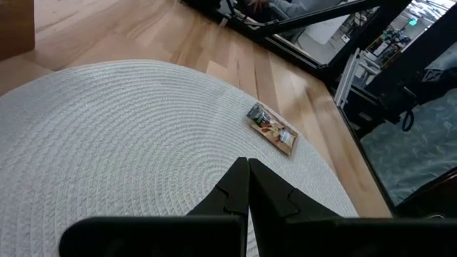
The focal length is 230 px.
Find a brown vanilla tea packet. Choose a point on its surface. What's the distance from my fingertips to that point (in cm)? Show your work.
Where the fingertips would meet: pixel (251, 171), depth ≈ 11.0 cm
Brown vanilla tea packet: pixel (278, 133), depth ≈ 32.3 cm
Ahead = object depth − fingertip depth = 32.3 − 11.0 = 21.3 cm
Right of the fingertips ≈ 5.8 cm
Down from the fingertips ≈ -1.6 cm
Total distance = √(ahead² + right² + down²) = √(21.3² + 5.8² + (-1.6)²) = 22.1 cm
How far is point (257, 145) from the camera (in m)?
0.285
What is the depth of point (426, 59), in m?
1.918
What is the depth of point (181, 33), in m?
0.395
